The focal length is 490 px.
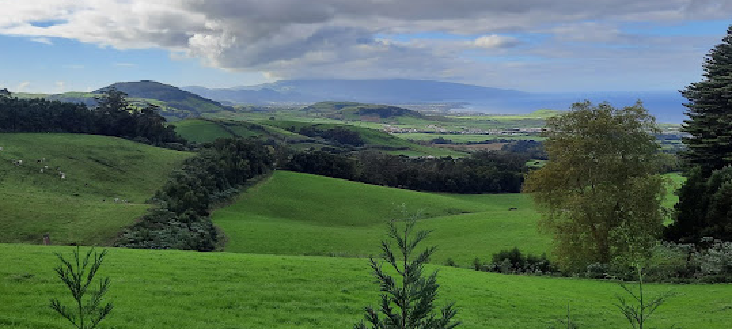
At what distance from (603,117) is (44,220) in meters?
45.0

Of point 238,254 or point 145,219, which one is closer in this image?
point 238,254

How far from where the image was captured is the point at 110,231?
40.8m

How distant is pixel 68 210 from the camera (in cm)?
4639

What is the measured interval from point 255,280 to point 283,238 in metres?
33.3

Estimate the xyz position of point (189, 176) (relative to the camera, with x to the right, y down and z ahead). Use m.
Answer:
(-24.42, 1.60, 69.03)

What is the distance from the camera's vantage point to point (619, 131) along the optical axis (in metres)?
34.2

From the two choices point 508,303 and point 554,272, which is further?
point 554,272

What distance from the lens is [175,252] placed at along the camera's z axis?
29401mm

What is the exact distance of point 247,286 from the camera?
66.5 feet

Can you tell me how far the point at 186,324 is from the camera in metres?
15.1

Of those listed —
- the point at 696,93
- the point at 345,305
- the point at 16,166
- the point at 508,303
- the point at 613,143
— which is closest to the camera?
the point at 345,305

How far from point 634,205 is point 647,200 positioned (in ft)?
3.13

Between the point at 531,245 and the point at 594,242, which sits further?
the point at 531,245

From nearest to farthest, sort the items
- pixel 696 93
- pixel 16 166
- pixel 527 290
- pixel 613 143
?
pixel 527 290 → pixel 613 143 → pixel 696 93 → pixel 16 166

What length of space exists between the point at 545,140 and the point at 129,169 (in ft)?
214

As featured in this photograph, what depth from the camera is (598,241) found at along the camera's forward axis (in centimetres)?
3610

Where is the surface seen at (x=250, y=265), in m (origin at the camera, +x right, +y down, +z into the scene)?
(-5.71, 5.01, 24.60)

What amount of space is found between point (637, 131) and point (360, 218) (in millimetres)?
45802

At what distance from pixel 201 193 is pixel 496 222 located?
116 feet

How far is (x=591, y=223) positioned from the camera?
35.6 m

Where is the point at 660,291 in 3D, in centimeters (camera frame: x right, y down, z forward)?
(1688, 727, 2787)

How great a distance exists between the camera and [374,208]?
3106 inches
